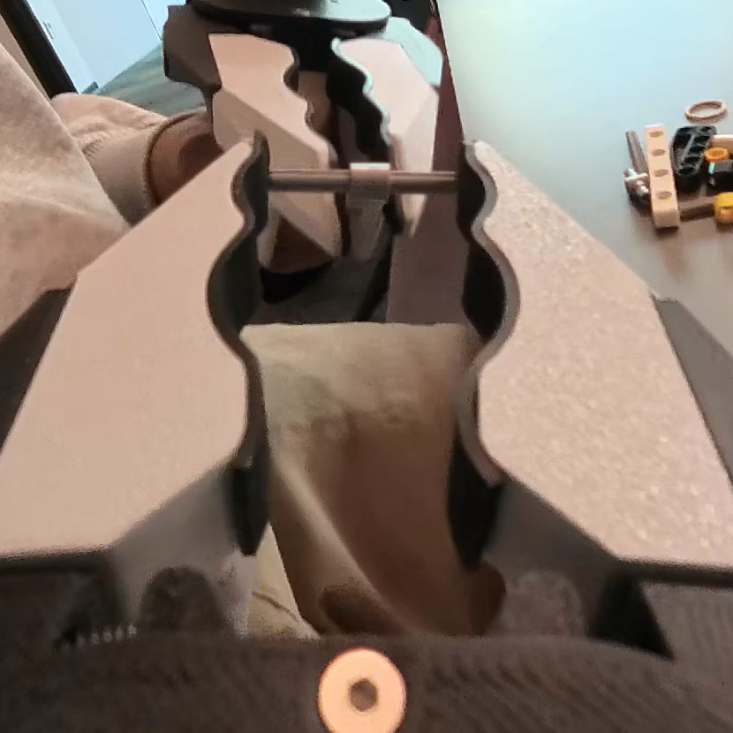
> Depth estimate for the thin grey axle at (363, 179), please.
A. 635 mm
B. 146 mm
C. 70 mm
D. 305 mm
B
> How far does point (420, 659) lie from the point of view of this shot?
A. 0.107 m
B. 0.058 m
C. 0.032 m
B
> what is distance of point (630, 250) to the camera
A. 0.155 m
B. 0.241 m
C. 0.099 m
B
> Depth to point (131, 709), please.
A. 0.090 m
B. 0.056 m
B
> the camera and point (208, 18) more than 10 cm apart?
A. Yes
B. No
A
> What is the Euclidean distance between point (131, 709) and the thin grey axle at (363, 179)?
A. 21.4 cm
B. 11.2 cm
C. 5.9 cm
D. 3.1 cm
B
